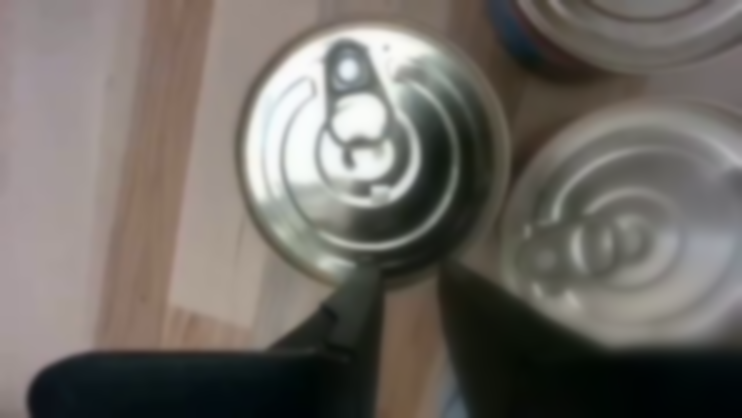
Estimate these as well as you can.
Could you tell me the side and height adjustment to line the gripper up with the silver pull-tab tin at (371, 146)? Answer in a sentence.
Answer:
The lateral and vertical move bringing the gripper in line with the silver pull-tab tin at (371, 146) is 0.011 meters left and 0.033 meters up.
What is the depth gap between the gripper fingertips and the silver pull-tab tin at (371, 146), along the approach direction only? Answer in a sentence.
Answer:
Only counting the approach direction, the silver pull-tab tin at (371, 146) is forward of the fingertip plane by 0.032 meters.
